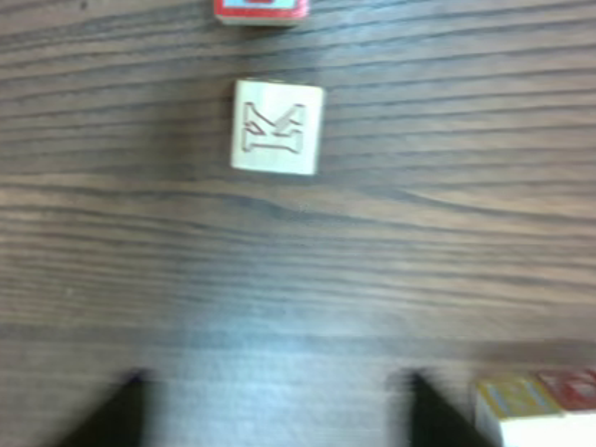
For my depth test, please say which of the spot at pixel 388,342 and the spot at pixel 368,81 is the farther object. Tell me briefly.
The spot at pixel 388,342, I'd say.
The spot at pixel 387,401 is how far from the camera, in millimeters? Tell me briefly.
236 mm, roughly.
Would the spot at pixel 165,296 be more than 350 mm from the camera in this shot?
no
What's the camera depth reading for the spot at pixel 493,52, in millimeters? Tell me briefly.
About 185 mm from the camera.
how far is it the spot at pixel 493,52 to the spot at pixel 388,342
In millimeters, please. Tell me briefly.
The distance is about 133 mm.
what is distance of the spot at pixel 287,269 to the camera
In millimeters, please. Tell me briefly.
209 mm.
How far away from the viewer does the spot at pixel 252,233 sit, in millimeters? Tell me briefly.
Approximately 203 mm.
